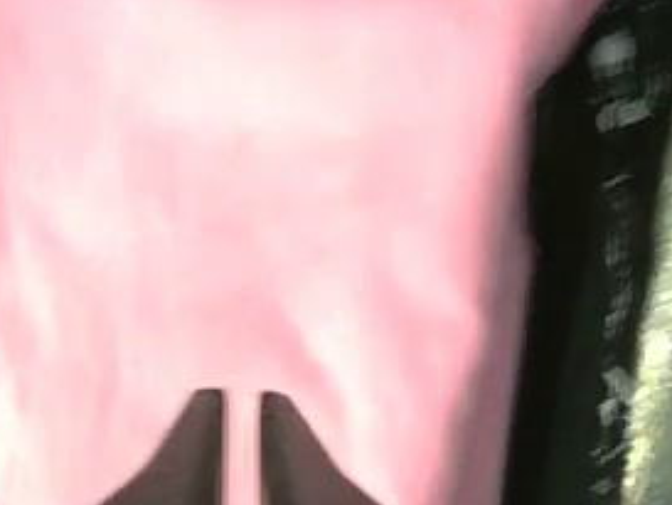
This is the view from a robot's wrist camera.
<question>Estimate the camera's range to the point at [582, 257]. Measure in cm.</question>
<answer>21.0</answer>
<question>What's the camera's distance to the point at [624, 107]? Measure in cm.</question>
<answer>19.8</answer>
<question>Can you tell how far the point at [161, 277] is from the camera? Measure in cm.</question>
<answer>27.0</answer>
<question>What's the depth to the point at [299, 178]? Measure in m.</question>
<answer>0.225</answer>
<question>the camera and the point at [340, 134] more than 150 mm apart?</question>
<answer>yes</answer>
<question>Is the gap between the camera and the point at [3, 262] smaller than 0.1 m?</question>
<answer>no</answer>
